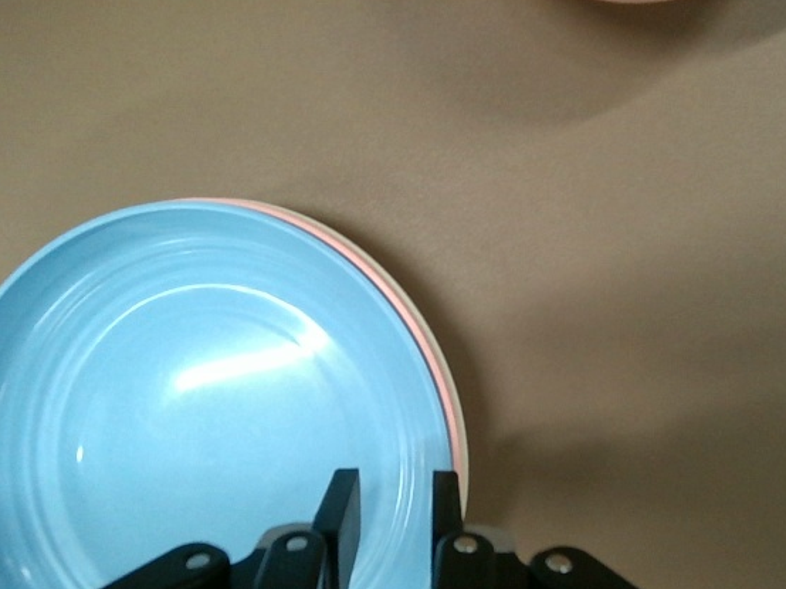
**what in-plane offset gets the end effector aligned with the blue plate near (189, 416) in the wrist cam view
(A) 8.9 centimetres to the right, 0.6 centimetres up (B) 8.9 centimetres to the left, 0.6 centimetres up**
B

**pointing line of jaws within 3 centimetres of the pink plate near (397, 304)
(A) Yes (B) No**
B

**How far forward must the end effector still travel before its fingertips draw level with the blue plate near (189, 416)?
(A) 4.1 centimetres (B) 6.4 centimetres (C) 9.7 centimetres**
B

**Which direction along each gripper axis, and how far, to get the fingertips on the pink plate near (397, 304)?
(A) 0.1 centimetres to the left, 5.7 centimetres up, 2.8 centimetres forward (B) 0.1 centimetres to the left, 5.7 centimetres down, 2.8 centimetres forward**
A

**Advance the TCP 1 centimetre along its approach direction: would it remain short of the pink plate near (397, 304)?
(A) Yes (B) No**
A

